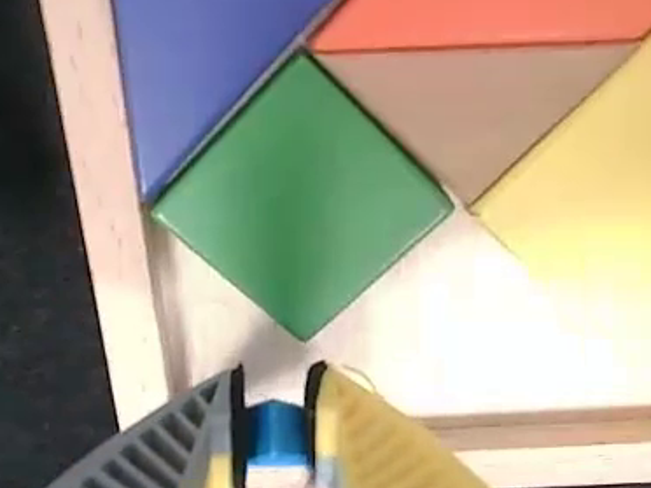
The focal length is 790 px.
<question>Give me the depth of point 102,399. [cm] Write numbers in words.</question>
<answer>Fifteen centimetres</answer>
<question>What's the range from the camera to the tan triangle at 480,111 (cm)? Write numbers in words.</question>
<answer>Thirteen centimetres</answer>
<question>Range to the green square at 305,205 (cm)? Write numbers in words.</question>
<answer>Thirteen centimetres</answer>
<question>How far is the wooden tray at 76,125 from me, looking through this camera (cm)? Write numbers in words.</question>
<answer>Twelve centimetres</answer>
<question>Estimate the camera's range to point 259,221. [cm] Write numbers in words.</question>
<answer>Thirteen centimetres</answer>
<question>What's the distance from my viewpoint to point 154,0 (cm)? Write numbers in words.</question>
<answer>Twelve centimetres</answer>
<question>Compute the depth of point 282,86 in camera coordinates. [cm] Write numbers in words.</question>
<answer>Twelve centimetres</answer>
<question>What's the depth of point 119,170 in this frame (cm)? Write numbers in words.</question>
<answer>Thirteen centimetres</answer>
